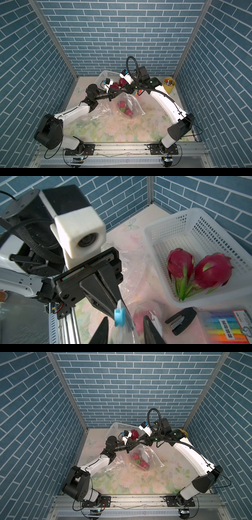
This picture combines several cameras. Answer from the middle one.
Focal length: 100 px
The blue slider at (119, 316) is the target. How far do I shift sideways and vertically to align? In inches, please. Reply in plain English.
Move 0.1 inches to the left and 0.3 inches up to align with the blue slider at (119, 316).
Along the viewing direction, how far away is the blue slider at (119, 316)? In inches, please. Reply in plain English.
Roughly 3.5 inches from the viewpoint.
